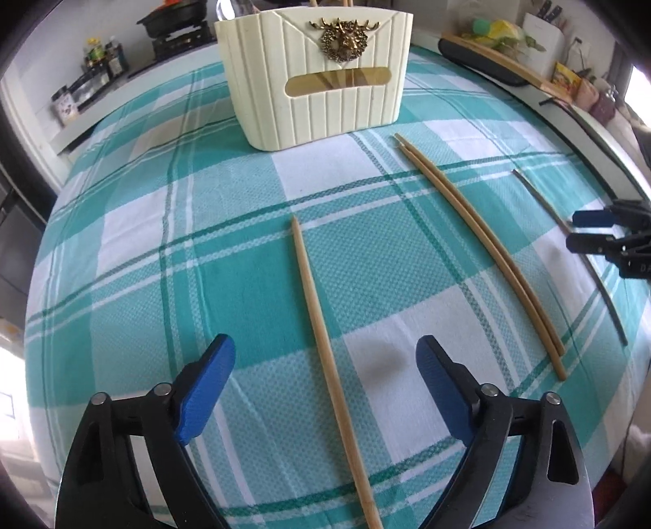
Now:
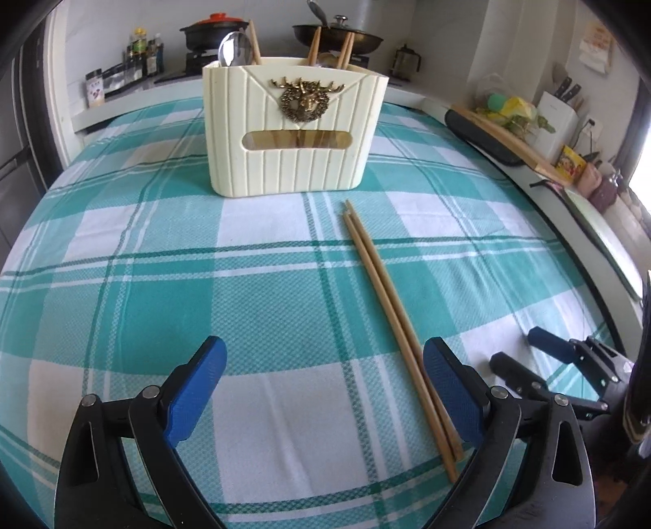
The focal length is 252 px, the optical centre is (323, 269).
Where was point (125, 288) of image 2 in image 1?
[194, 275]
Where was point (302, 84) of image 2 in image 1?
[341, 24]
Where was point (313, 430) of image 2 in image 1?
[455, 356]
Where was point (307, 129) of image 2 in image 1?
[348, 68]
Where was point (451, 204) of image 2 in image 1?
[481, 127]
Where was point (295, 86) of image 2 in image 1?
[334, 26]
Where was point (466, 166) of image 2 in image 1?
[476, 90]
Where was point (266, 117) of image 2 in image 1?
[308, 60]
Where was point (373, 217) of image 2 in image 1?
[424, 146]
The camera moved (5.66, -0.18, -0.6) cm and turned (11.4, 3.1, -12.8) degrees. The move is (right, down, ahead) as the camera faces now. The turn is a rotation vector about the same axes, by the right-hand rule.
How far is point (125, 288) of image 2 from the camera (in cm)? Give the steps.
In image 1: (194, 275)
Lens distortion: too large to triangulate
Depth ≈ 14.5 cm
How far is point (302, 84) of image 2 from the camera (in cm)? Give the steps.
In image 1: (341, 24)
Lens distortion: too large to triangulate
Depth ≈ 15.3 cm
